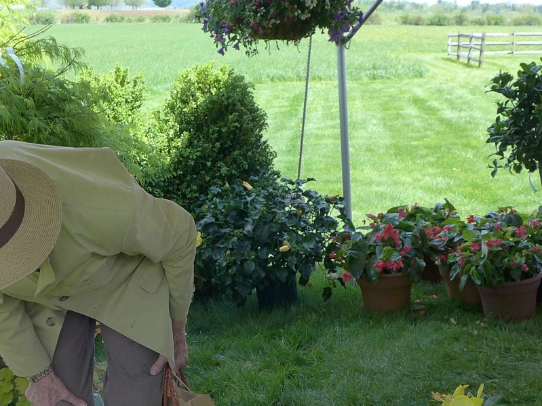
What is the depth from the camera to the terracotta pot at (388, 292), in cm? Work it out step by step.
Edges: (357, 282), (412, 282)
True size across the view: about 34.3 cm
Size in pixels = 412 - 357 = 55 px
Focal length: about 860 px
Depth = focal length * true size / size in pixels = 860 * 34.3 / 55 = 536.3 cm
